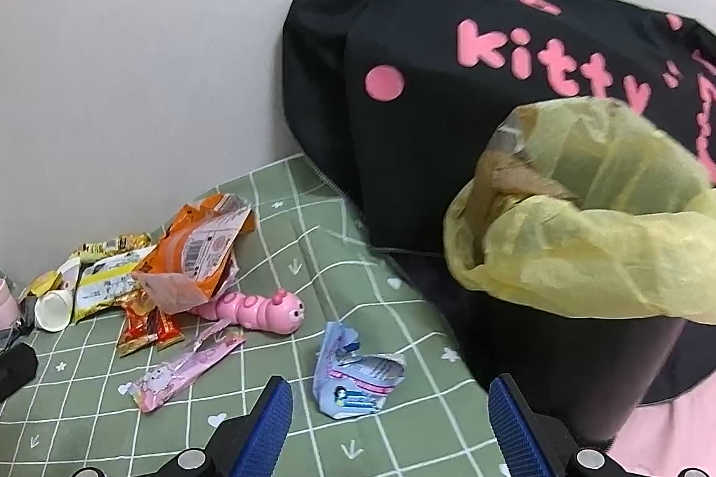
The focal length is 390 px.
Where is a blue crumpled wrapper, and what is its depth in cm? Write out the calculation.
Location: (355, 376)
Opposite edges: (317, 358), (386, 399)
Size in pixels = sqrt((386 - 317)**2 + (399 - 358)**2) = 80 px
Actual size ~ 5.9 cm
Depth = focal length * actual size / size in pixels = 390 * 5.9 / 80 = 28.8 cm
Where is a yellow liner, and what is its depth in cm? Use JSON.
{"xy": [609, 248], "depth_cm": 19.0}
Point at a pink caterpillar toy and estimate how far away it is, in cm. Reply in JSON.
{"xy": [265, 307], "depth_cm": 32.8}
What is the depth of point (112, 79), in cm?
33.3
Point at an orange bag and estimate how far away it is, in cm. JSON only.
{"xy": [202, 254], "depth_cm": 32.1}
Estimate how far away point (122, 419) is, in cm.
25.0
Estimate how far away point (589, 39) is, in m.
0.363
